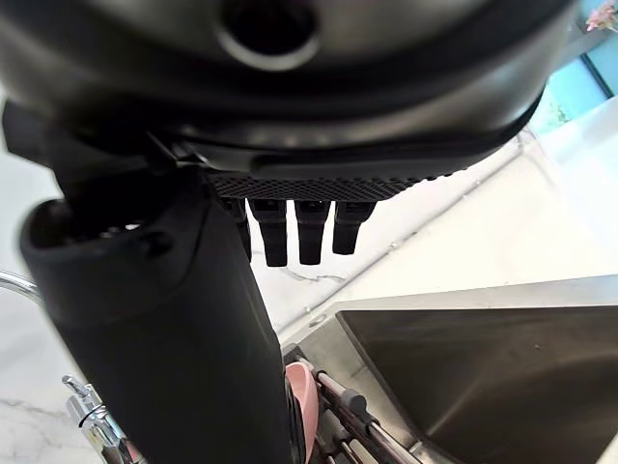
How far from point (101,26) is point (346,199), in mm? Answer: About 64 millimetres.
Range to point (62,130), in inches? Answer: 1.9 inches from the camera.
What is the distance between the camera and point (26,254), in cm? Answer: Around 4.5 centimetres.
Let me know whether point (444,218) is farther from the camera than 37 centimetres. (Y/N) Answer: Y
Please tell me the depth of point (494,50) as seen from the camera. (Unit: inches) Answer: The camera is 1.6 inches from point (494,50).
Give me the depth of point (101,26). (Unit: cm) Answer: Estimated at 3.7 centimetres.
